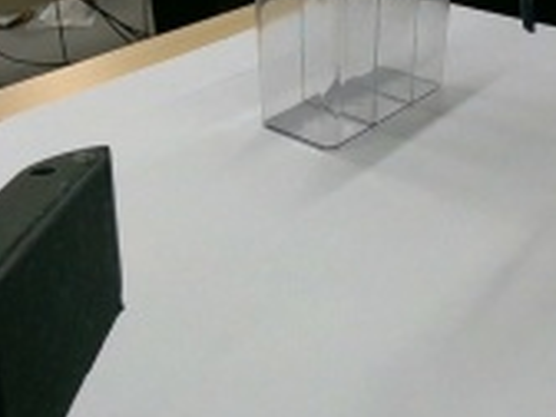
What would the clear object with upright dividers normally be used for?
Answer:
It is normally used for holding and sorting small items in separate sections.
camera to the point at (355,38) distance pls
(in m)
Answer:
0.395 m
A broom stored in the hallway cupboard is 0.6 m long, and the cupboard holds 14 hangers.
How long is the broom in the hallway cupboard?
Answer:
0.6 m
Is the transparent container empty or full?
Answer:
It looks empty.
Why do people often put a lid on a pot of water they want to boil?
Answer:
The lid traps heat, so the water boils sooner.
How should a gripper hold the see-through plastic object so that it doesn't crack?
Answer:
Gently, with a light, even squeeze.
Based on this photo, what's the distance between the surface at (279,104) and the point at (355,38) in m?
Answer:
0.065 m
